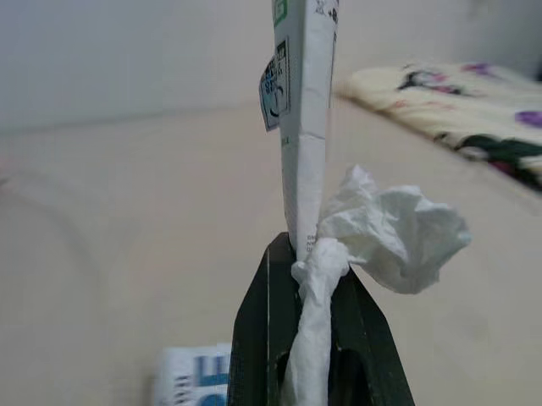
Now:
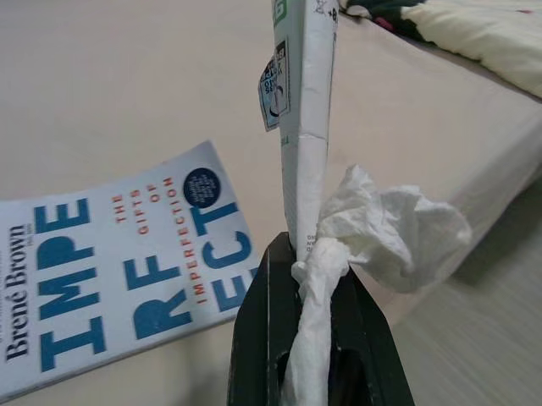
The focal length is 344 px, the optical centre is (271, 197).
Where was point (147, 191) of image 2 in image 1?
hidden
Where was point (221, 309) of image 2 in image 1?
out of view
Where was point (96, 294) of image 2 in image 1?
out of view
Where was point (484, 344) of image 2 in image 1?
out of view
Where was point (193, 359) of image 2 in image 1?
out of view
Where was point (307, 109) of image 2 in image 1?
moved
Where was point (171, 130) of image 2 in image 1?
hidden
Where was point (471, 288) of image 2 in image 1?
out of view
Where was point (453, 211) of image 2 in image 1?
on the gripper
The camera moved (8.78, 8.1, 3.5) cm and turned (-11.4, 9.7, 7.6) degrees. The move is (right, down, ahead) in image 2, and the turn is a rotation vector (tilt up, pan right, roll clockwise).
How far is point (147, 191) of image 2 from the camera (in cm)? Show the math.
In image 1: hidden, so can't triangulate
Estimated depth ≈ 29.9 cm
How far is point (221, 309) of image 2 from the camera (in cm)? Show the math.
In image 1: out of view, so can't triangulate
Estimated depth ≈ 26.2 cm
